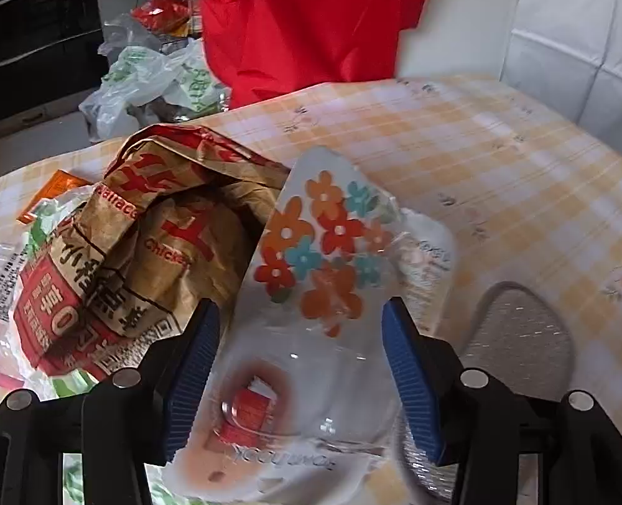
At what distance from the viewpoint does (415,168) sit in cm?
38.5

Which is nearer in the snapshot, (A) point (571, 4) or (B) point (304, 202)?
(B) point (304, 202)

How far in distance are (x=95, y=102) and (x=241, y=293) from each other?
3.669 feet

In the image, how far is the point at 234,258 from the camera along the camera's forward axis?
0.466ft

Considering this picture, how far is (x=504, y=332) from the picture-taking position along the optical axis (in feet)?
0.70

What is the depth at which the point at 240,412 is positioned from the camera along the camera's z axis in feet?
0.45

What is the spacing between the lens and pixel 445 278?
0.638ft

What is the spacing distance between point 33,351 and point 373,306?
14.1 cm

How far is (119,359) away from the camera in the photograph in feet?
0.39

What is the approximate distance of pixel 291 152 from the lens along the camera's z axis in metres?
0.40

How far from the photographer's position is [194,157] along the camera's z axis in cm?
15.2

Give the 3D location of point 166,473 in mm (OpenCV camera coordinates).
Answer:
(-56, 91, 128)

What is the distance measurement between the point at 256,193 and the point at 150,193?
4.4cm

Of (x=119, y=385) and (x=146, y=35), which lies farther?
(x=146, y=35)

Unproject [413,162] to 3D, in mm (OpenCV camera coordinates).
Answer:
(110, -94, 391)

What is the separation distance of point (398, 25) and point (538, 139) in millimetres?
254

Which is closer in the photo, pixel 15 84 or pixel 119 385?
pixel 119 385

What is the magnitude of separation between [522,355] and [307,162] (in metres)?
0.18

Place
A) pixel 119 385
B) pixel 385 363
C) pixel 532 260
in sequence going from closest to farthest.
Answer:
pixel 119 385 < pixel 385 363 < pixel 532 260

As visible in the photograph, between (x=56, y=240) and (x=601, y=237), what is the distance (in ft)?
1.47

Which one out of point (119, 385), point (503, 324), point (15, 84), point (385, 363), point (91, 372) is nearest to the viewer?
point (119, 385)

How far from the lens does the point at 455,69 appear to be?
598 mm

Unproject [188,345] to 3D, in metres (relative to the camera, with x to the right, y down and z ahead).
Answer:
(-0.030, 0.024, 0.091)
